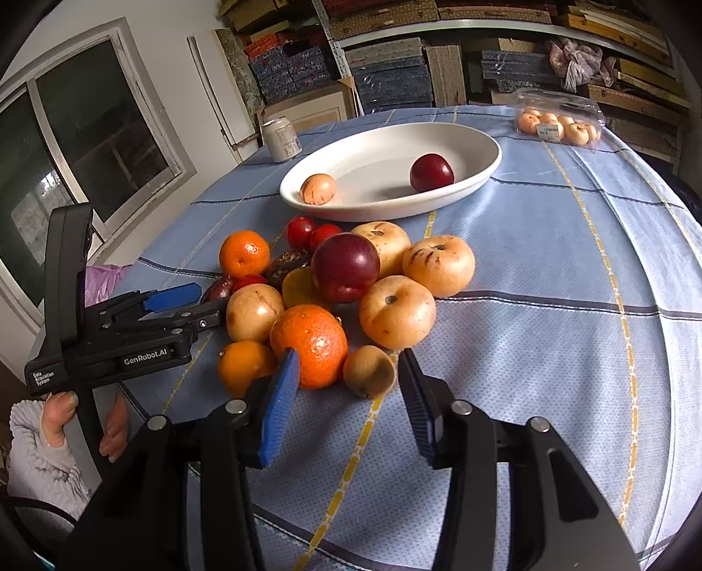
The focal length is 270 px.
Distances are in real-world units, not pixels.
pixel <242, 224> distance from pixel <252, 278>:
16.7 centimeters
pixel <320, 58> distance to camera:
111.5 centimeters
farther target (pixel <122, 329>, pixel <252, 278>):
Pixel <252, 278>
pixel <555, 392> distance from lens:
10.5 centimeters
